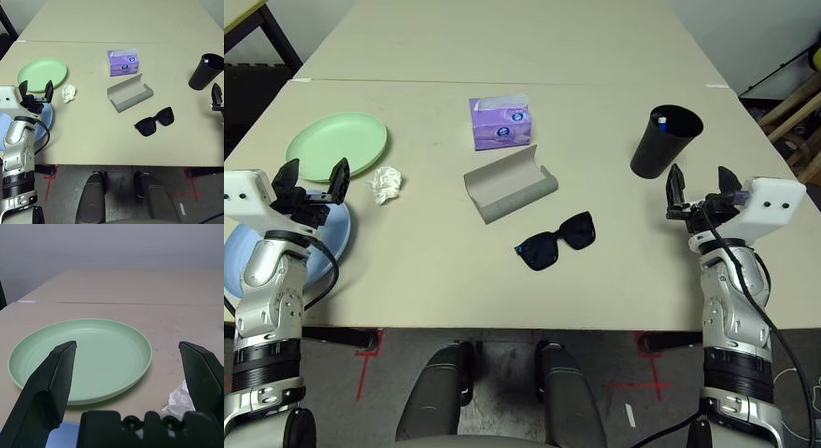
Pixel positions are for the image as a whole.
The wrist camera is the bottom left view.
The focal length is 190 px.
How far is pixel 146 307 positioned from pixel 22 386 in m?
0.35

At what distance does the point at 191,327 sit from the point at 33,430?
13.85 inches

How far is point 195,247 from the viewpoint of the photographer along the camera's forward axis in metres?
1.01

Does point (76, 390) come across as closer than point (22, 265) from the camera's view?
Yes

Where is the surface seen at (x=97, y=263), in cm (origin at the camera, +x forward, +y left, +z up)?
(119.6, 9.2, 47.6)

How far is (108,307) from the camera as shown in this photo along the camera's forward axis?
47.3cm

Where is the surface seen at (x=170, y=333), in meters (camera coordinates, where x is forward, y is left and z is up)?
(0.343, -0.111, 0.004)

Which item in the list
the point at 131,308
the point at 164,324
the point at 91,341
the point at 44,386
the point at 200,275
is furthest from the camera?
the point at 200,275

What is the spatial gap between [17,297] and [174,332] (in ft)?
5.13

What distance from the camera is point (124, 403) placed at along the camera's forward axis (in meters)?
0.20

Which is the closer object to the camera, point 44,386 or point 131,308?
point 44,386

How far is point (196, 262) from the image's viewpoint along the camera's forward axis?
3.444 feet

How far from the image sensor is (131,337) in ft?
0.98

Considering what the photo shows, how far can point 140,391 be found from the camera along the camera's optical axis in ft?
0.71

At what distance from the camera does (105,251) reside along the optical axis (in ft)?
3.76

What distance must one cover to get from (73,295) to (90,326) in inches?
10.78

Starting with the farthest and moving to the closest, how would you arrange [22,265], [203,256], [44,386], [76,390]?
[22,265], [203,256], [76,390], [44,386]

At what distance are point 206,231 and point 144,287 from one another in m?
0.65

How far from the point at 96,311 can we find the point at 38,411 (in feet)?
1.26

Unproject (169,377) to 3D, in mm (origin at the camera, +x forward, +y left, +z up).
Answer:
(238, -75, -54)

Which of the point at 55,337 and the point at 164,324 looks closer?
the point at 55,337

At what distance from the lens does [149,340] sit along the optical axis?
1.059 ft

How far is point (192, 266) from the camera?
1066 mm
